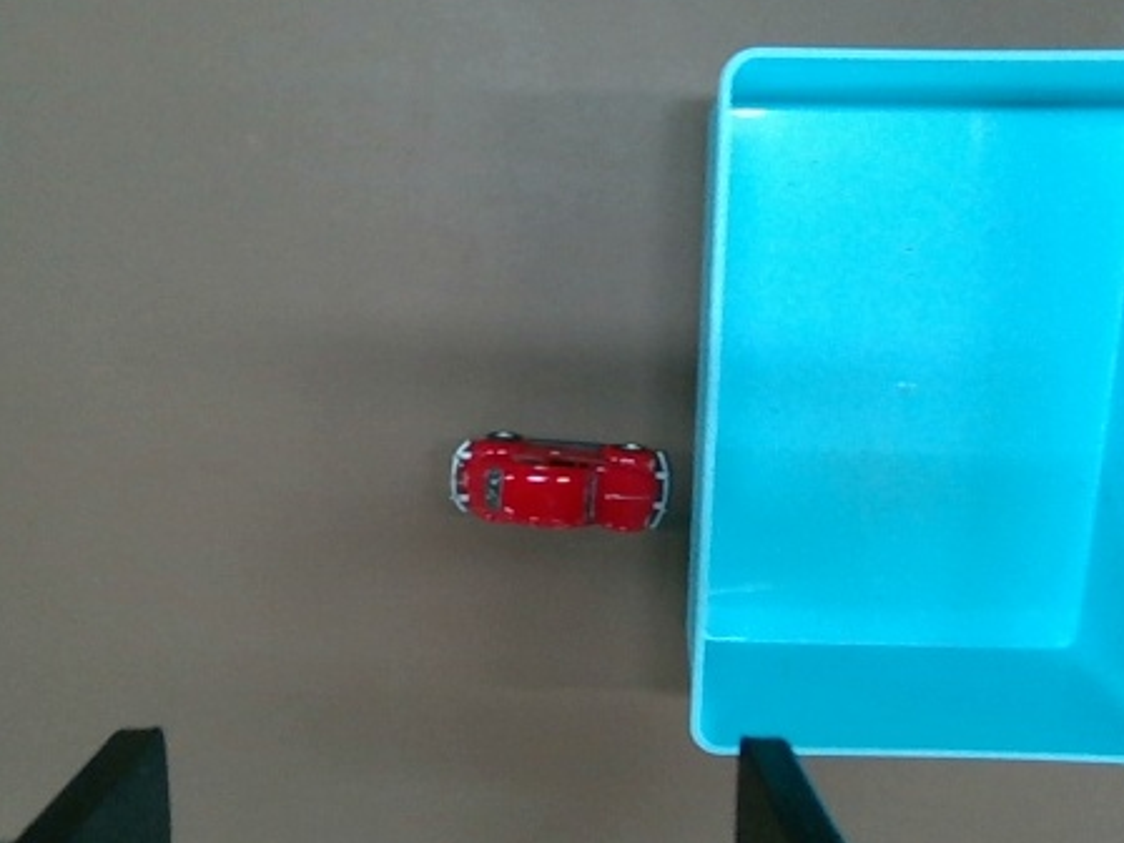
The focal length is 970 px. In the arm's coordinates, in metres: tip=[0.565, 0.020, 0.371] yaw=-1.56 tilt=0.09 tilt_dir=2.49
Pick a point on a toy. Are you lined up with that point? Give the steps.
Toy: at (515, 480)
Spot straight below the gripper: (535, 391)
Offset right in the picture ≈ -0.009 m
Offset up in the picture ≈ -0.041 m
Picture right, in the arm's axes = (cos(yaw), sin(yaw)) = (cos(-1.56), sin(-1.56)) = (0.011, -1.000)
Picture up, in the arm's axes = (-sin(yaw), cos(yaw)) = (1.000, 0.011)
Move = offset right * picture right + offset up * picture up = -0.009 * (0.011, -1.000) + (-0.041) * (1.000, 0.011) = (-0.041, 0.009) m
Goal = tip + move = (0.565, 0.020) + (-0.041, 0.009) = (0.524, 0.029) m
Distance to move = sqrt((-0.041)^2 + 0.009^2) = 0.042 m
Lined up (within 0.02 m)? 0.042 >= 0.02, so no
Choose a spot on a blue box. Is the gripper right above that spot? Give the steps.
Blue box: at (997, 289)
Spot straight below the gripper: (535, 391)
Offset right in the picture ≈ 0.242 m
Offset up in the picture ≈ 0.053 m
Picture right, in the arm's axes = (cos(yaw), sin(yaw)) = (cos(-1.56), sin(-1.56)) = (0.011, -1.000)
Picture up, in the arm's axes = (-sin(yaw), cos(yaw)) = (1.000, 0.011)
Move = offset right * picture right + offset up * picture up = 0.242 * (0.011, -1.000) + 0.053 * (1.000, 0.011) = (0.056, -0.241) m
Goal = tip + move = (0.565, 0.020) + (0.056, -0.241) = (0.621, -0.221) m
Distance to move = sqrt(0.056^2 + (-0.241)^2) = 0.247 m
Lined up (within 0.02 m)? 0.247 >= 0.02, so no
